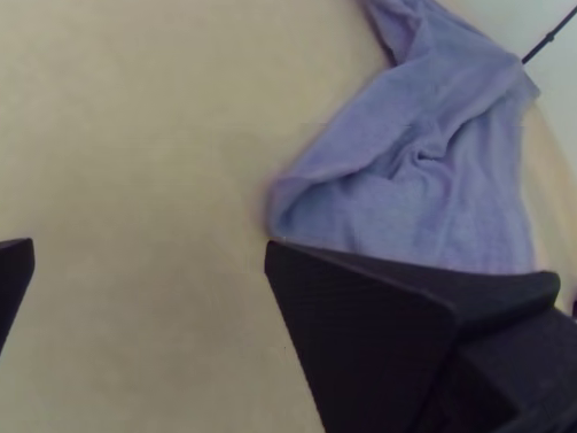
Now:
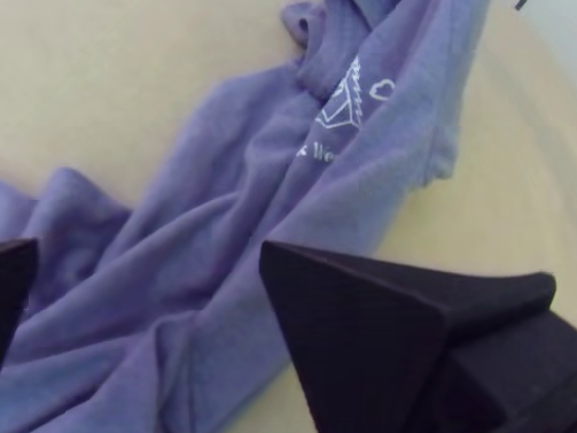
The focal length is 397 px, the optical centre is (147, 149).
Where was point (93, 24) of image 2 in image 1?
[178, 47]
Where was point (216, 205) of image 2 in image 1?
hidden
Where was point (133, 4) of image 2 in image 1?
[216, 32]
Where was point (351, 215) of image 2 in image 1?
hidden
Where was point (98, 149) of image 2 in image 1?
[191, 187]
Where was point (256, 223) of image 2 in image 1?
hidden
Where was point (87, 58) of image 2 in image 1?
[175, 84]
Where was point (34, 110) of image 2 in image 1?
[123, 135]
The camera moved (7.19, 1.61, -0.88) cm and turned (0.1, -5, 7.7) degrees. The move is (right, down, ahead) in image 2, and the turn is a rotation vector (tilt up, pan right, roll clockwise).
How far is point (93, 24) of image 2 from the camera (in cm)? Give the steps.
Match in image 1: (178, 47)
Lens distortion: small
Without the rotation = (178, 47) rotated by (-0.1, 5, -7.7) degrees = (199, 41)
Disparity in x = 199 − 93 = 106 px
Pixels from centre = 199 − 147 = 52 px
Depth = (focal length × move right − pixels from centre × move ahead) / disparity = (397 × 7.19 − 52 × (-0.88)) / 106 = (2854.43 − (-45.76)) / 106 = 2900.19 / 106 = 27.4 cm
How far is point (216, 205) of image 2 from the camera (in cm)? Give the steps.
Match in image 1: hidden, so can't triangulate
Depth ≈ 18.1 cm
